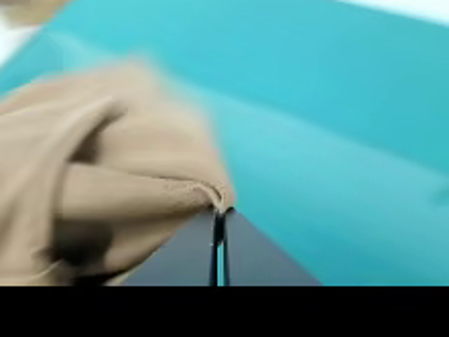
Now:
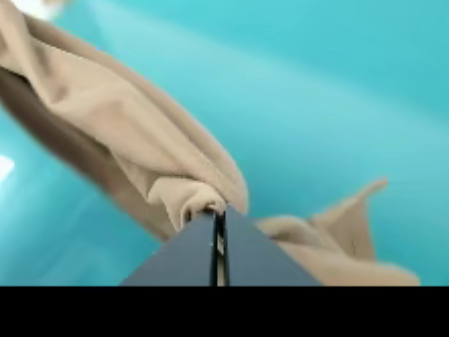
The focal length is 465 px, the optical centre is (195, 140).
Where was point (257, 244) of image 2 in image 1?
on the gripper
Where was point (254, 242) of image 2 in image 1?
on the gripper
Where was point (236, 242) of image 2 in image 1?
on the gripper
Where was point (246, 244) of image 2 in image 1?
on the gripper
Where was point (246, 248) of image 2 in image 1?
on the gripper
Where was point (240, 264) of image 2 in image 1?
on the gripper
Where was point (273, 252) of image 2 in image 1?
on the gripper
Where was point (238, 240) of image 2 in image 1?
on the gripper
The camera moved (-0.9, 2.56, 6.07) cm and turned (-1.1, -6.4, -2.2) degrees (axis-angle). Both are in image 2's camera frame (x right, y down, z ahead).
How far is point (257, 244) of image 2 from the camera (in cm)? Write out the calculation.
Same point in image 1: it moves with the camera, so can't triangulate
Depth by eye ≈ 15.2 cm
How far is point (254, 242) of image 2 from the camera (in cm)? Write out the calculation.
Same point in image 1: it moves with the camera, so can't triangulate
Depth by eye ≈ 15.4 cm
